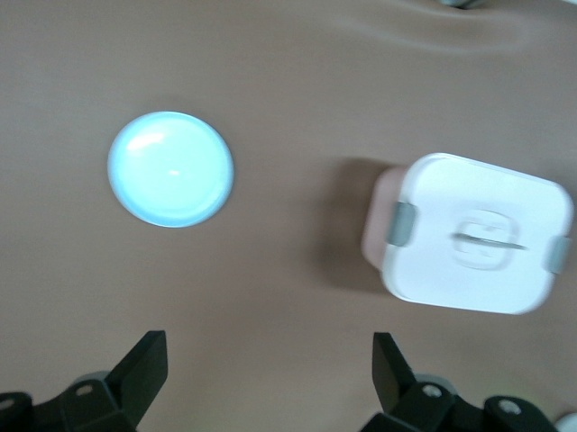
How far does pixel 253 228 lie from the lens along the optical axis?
628 millimetres

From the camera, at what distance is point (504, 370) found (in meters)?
0.829

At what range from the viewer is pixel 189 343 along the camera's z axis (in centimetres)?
63.4

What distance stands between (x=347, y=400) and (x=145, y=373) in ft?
2.334

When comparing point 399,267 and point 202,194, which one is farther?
point 202,194

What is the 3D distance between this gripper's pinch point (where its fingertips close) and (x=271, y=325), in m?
0.522

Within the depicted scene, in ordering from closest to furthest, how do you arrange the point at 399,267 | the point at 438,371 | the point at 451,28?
the point at 399,267
the point at 451,28
the point at 438,371

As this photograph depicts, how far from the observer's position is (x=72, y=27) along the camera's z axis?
51.3 centimetres

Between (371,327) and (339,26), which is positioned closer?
(339,26)

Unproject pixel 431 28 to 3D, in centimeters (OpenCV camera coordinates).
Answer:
(26.0, -35.6, 64.3)

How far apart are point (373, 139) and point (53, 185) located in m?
0.546

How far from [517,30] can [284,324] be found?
740mm

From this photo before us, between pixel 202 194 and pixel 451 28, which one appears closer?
pixel 202 194

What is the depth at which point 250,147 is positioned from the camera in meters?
0.603

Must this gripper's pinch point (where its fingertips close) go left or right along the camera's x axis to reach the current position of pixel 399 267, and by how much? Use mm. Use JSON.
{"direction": "right", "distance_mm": 176}

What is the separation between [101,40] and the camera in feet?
1.722

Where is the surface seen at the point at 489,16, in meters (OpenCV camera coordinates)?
(0.380, -0.391, 0.665)

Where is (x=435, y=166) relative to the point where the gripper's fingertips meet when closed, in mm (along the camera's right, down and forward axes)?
(224, -142, 353)

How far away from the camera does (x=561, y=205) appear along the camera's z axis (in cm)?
58.8

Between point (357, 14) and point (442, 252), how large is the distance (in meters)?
0.433

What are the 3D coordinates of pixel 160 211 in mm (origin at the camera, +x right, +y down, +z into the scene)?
(-217, -13, 581)

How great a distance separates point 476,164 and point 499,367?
1.850 ft

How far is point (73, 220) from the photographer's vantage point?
556 millimetres

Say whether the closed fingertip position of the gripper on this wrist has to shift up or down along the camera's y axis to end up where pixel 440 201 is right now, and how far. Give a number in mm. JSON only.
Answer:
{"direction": "up", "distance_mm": 91}

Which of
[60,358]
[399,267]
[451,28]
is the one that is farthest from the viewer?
[451,28]

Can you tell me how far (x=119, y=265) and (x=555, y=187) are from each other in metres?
0.744

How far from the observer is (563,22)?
2.323ft
